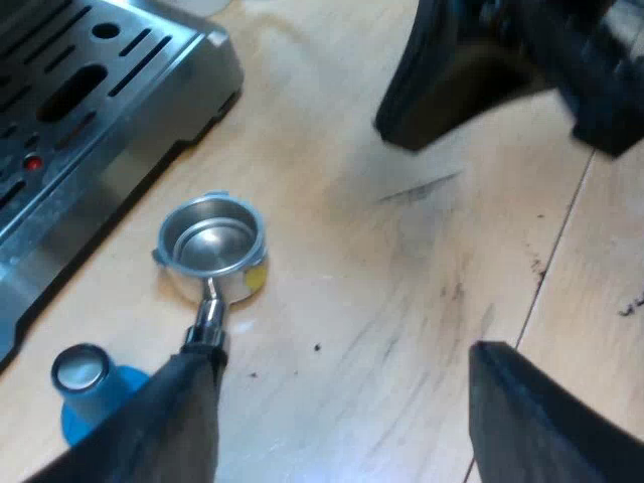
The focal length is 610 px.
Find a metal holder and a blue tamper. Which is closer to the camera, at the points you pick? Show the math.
Metal holder: pixel (211, 245), depth ≈ 36.1 cm
Blue tamper: pixel (86, 387), depth ≈ 25.8 cm
Comparison: 25.8 < 36.1
Closer: blue tamper
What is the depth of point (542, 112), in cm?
46.7
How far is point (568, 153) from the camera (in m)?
0.445
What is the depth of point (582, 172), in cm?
43.5
